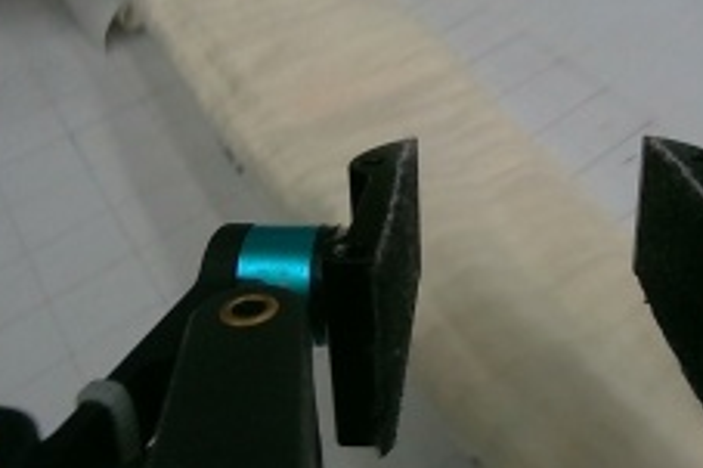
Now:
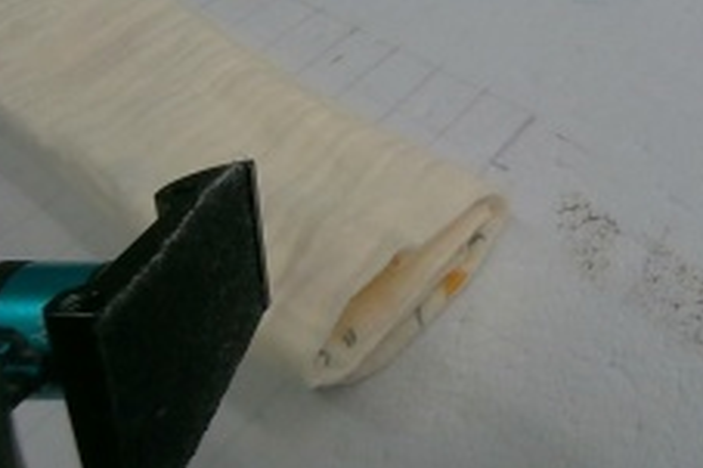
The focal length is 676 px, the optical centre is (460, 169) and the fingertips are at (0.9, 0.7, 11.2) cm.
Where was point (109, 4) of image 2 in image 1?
[385, 55]
